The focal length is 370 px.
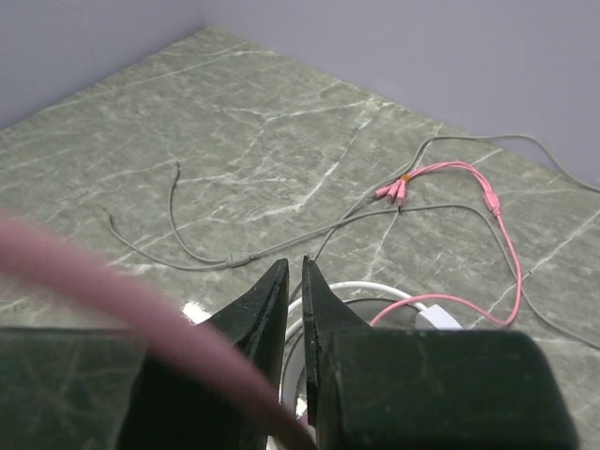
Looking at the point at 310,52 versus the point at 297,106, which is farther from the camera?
the point at 310,52

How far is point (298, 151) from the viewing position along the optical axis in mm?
529

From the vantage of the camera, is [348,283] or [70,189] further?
[70,189]

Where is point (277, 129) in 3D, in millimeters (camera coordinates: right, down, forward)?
(-44, -141, 559)

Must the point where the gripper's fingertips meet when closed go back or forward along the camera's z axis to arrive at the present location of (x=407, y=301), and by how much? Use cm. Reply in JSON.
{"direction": "forward", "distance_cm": 17.8}

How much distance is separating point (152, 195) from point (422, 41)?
424mm

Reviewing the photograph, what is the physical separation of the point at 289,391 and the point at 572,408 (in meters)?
0.332

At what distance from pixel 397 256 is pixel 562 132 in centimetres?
27.3

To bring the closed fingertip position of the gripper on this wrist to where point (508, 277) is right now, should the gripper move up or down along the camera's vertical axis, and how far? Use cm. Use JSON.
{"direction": "down", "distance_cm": 4.0}

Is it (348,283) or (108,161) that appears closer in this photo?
(348,283)

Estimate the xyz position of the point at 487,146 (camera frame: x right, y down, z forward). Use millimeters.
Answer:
(259, -109, 523)

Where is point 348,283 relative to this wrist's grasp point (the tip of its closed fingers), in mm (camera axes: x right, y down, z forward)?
(49, 46, 242)

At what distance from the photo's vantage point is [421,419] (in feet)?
0.096

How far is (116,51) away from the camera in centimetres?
66.9

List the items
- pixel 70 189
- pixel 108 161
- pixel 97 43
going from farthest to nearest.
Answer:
pixel 97 43
pixel 108 161
pixel 70 189

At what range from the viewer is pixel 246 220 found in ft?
1.491

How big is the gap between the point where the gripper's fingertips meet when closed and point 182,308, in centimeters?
27.7

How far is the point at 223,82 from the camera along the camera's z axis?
2.112ft

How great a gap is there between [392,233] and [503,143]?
9.10 inches

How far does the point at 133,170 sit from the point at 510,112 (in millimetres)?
522

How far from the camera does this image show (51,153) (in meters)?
0.543

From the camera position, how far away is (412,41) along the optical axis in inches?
20.39

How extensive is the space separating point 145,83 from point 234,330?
0.685 m

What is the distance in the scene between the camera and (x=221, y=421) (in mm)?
64

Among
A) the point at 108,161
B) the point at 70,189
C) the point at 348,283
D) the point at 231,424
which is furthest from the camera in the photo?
the point at 108,161

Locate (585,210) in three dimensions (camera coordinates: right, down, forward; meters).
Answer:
(0.344, -0.015, 0.449)

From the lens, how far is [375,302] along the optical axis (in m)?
0.362
